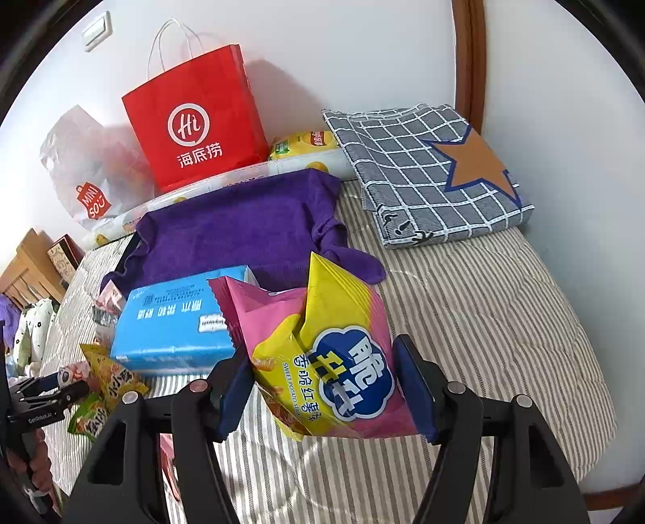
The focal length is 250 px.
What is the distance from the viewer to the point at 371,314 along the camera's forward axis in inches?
3.95

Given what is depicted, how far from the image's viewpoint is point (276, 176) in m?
0.372

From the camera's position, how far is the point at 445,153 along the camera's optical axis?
346 millimetres

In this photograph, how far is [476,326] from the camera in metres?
0.209

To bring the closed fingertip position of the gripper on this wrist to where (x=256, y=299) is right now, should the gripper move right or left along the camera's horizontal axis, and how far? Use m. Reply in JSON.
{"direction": "left", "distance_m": 0.032}

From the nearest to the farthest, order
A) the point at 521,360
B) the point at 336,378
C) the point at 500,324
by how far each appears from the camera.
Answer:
the point at 336,378, the point at 521,360, the point at 500,324

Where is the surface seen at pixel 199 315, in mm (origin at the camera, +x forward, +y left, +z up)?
(181, 104, -35)

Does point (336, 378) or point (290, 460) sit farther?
point (290, 460)

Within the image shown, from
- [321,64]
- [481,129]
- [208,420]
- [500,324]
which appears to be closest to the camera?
[208,420]

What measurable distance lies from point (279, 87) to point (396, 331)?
494mm

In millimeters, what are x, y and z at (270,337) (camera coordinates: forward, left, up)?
(91, 22, -25)

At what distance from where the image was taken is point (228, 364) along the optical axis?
8.6cm

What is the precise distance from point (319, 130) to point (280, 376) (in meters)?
0.525

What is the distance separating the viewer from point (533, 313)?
20.5 centimetres

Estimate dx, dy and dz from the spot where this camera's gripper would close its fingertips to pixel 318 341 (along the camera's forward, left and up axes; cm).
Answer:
(-4.1, 0.4, 1.2)

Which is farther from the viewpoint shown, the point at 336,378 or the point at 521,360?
the point at 521,360

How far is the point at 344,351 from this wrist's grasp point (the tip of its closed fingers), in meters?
0.041

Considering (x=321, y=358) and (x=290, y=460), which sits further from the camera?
(x=290, y=460)

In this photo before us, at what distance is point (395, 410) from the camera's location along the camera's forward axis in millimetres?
91

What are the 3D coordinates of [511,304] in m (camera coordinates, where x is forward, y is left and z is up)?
(0.218, -0.204, -0.034)

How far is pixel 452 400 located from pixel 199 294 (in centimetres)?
20.1

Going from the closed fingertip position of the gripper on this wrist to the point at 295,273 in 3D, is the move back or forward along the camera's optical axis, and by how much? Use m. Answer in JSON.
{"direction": "forward", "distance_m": 0.113}

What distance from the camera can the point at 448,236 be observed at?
270 mm

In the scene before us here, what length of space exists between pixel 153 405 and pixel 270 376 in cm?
4.8

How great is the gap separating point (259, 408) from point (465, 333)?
0.200 metres

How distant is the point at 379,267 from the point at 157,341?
0.748ft

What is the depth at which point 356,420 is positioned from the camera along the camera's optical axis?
0.088m
